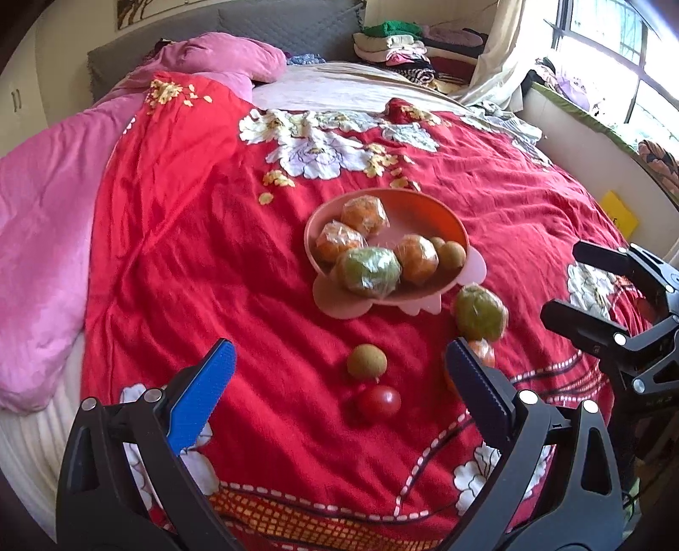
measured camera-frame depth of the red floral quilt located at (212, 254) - 23 centimeters
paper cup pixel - no paper cup in view
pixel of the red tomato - (379, 401)
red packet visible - nope
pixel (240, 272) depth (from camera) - 22 centimeters
